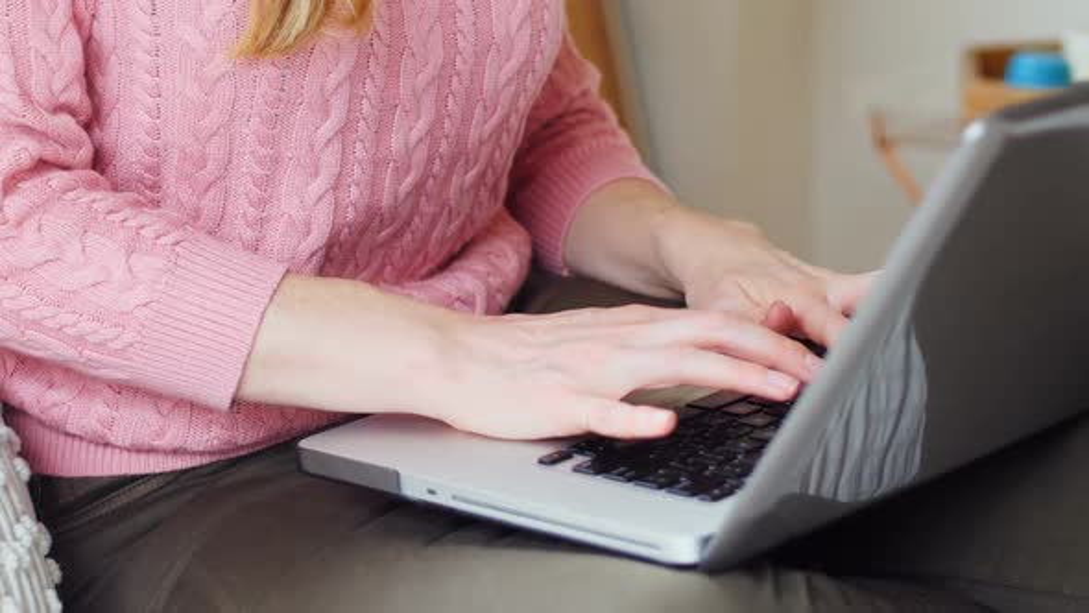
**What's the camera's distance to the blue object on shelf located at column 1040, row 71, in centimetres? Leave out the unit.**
199.3

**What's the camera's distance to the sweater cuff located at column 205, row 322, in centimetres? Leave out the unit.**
109.7

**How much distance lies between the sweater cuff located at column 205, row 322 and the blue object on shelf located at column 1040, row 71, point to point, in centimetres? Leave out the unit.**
110.6

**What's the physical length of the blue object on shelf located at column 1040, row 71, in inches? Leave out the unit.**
2.3

